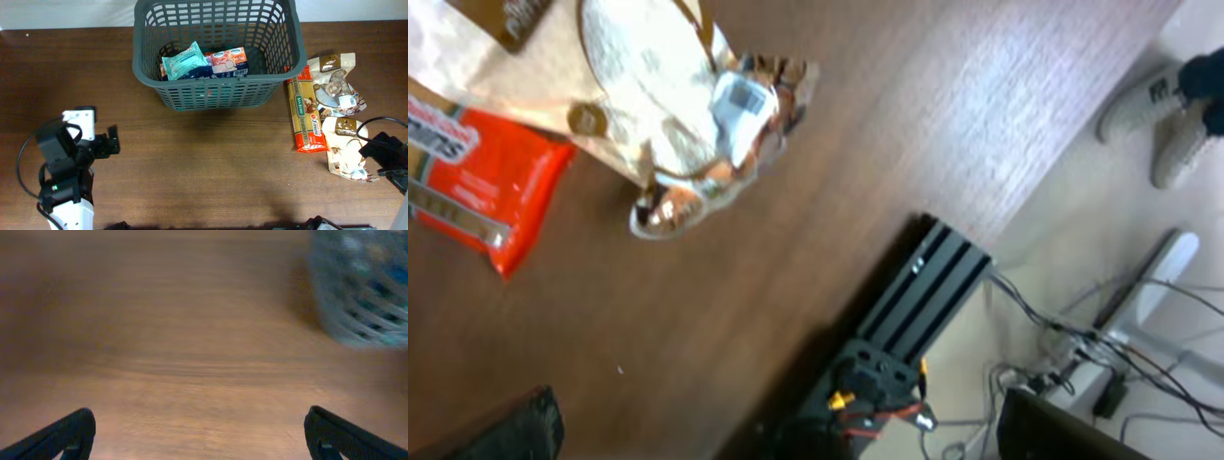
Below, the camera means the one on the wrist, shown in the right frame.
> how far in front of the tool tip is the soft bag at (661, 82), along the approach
About 21.4 cm.
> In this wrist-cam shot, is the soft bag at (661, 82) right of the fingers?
No
